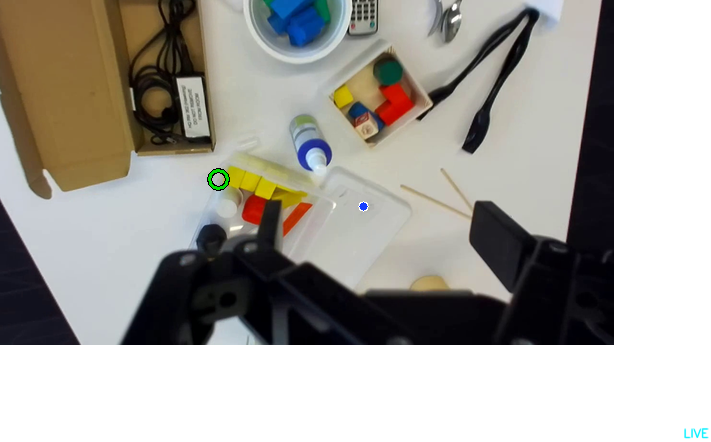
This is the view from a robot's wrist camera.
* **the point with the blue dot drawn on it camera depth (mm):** 755
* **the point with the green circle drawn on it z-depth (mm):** 680
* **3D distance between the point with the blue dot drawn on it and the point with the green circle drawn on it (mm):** 306
